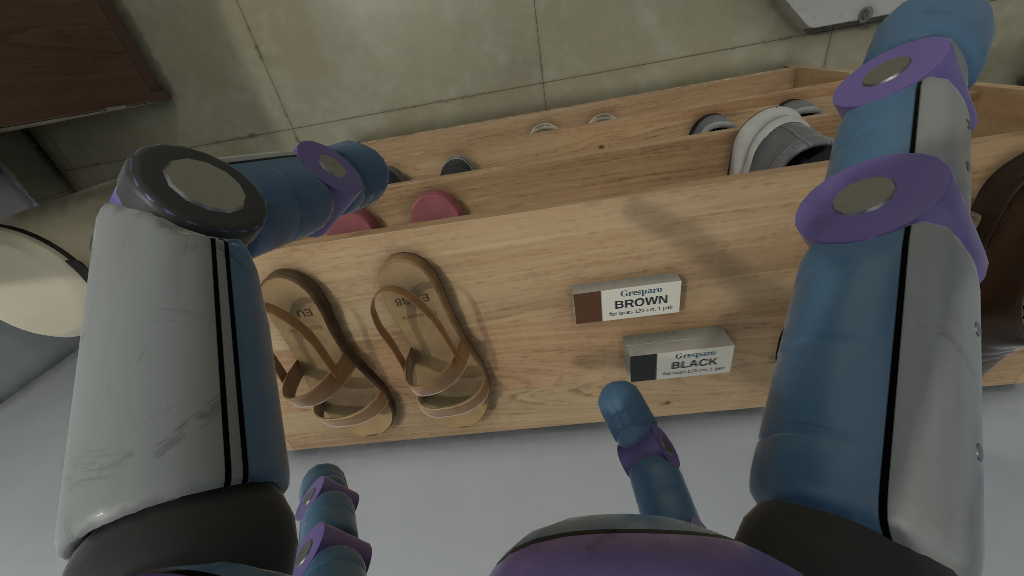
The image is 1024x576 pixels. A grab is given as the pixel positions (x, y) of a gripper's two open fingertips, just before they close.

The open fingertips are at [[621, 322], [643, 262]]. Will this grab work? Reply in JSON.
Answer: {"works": true}

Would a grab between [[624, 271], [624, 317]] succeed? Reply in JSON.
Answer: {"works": true}

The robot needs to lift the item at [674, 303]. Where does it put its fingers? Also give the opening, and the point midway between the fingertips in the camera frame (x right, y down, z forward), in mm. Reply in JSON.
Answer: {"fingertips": [[621, 320], [629, 268]], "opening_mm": 66, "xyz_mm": [122, 8, 425]}

